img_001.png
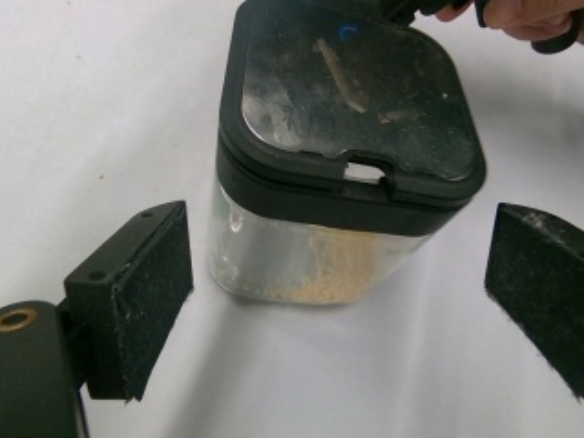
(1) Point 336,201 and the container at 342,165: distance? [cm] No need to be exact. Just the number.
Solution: 1
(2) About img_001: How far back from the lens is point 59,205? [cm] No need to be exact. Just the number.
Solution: 17
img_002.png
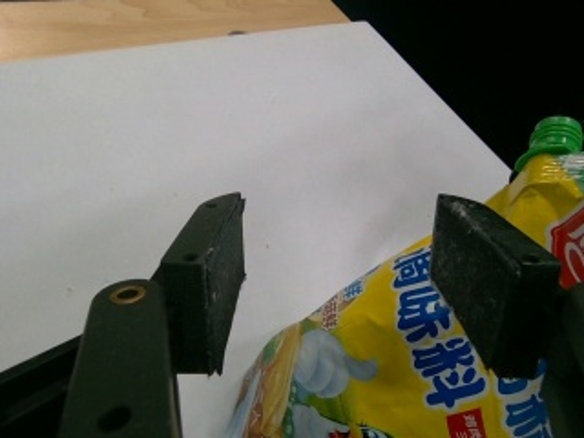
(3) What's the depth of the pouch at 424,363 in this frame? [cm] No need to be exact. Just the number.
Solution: 13
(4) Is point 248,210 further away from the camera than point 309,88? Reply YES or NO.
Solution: NO
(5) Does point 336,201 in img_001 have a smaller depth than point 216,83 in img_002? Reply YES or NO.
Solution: YES
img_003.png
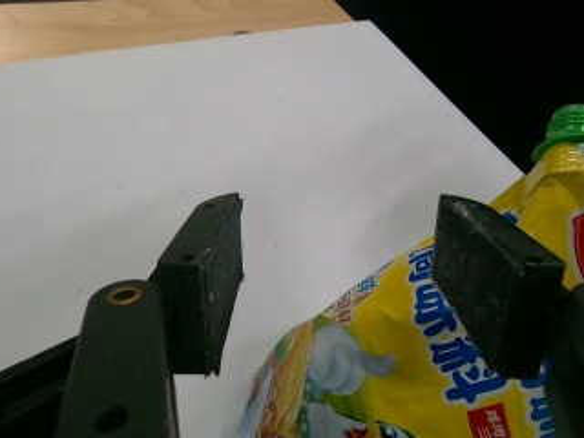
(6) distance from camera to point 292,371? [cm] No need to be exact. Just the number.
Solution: 17
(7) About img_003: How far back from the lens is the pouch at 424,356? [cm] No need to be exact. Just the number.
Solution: 13
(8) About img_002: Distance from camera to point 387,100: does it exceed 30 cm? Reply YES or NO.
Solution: YES
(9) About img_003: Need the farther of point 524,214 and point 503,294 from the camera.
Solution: point 524,214
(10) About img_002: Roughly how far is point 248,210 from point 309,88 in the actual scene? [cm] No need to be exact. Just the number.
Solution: 19
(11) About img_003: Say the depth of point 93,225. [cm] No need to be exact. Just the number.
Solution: 22
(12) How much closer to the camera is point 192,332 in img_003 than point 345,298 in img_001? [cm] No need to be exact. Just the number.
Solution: 8
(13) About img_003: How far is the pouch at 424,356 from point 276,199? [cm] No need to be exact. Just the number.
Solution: 19
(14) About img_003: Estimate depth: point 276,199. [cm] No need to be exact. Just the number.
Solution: 30
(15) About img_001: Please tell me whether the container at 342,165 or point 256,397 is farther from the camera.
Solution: point 256,397
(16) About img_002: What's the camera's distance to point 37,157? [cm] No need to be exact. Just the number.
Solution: 23
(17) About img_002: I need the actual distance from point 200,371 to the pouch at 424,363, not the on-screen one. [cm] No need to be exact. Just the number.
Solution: 9
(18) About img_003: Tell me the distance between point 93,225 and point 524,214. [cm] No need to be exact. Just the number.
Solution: 21
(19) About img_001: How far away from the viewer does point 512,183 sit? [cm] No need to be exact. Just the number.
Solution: 24
